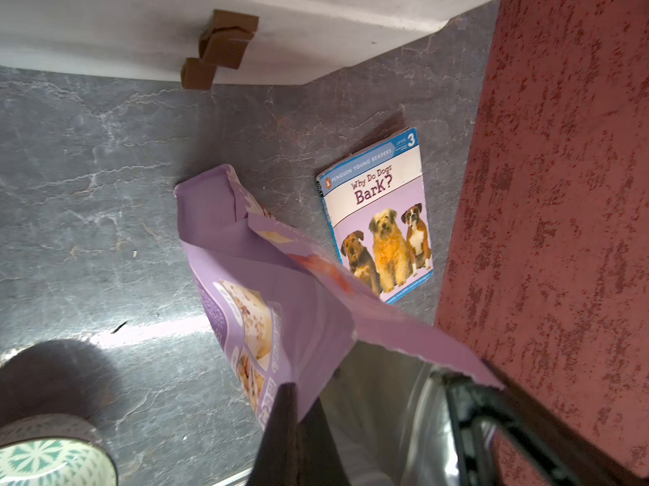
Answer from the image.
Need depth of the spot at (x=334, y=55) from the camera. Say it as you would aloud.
nineteen centimetres
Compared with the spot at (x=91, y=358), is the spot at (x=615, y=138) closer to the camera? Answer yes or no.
no
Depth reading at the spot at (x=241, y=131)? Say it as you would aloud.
twenty-six centimetres
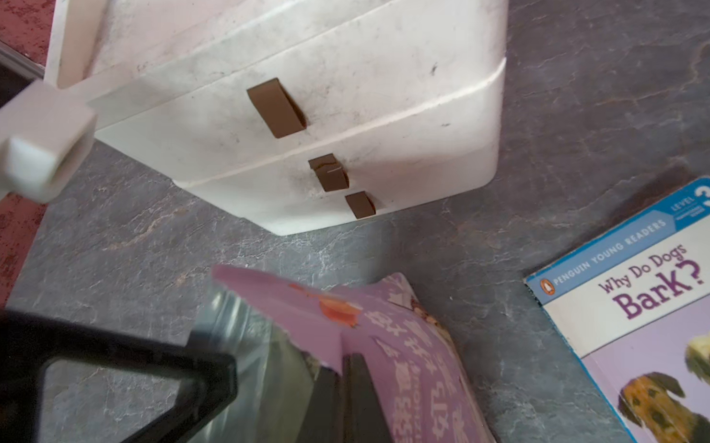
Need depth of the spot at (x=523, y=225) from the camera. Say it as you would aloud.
thirty-one centimetres
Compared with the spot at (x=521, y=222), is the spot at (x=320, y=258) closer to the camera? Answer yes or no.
no
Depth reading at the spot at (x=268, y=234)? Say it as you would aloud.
forty-one centimetres
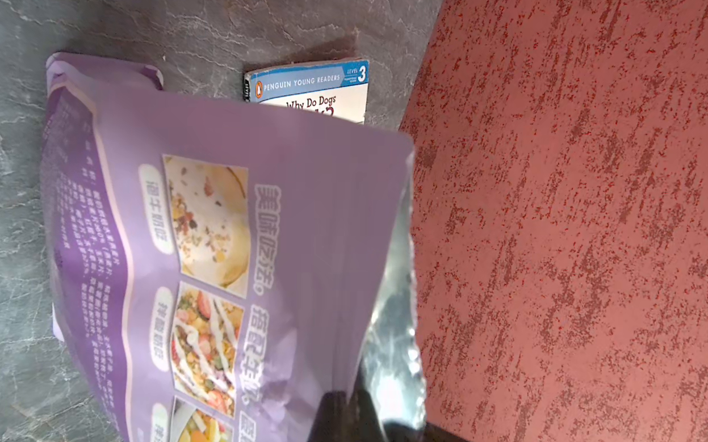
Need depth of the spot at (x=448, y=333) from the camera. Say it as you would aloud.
fifty-eight centimetres
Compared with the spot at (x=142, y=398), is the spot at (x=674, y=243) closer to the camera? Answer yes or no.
no
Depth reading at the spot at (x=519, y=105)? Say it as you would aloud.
fifty-five centimetres
